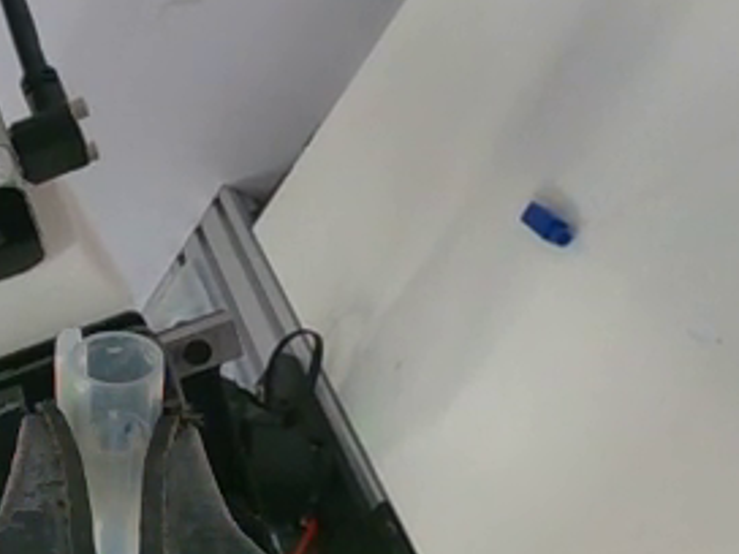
| depth difference (the surface at (175, 99) farther than the surface at (732, 373)) | 364 millimetres. |
| which nearer the surface at (281, 416) or the surface at (713, 66) | The surface at (713, 66). |
| d(the surface at (281, 416), the surface at (175, 99)) | 288 millimetres. |
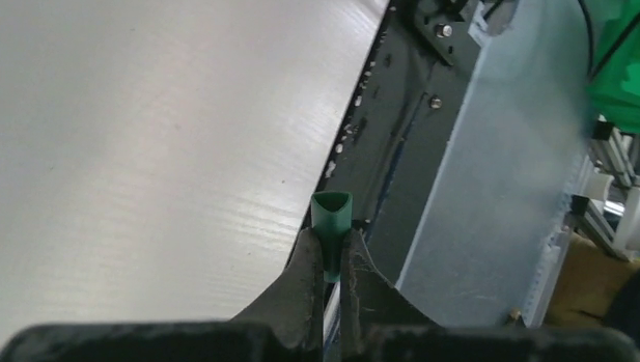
| depth difference (the surface at (559, 59) farther than the surface at (272, 211)) | 245 millimetres. |
| which nearer the surface at (297, 96) or the surface at (60, 75) | The surface at (60, 75). |
| d(the surface at (480, 283), the surface at (221, 68)) | 389 millimetres. |
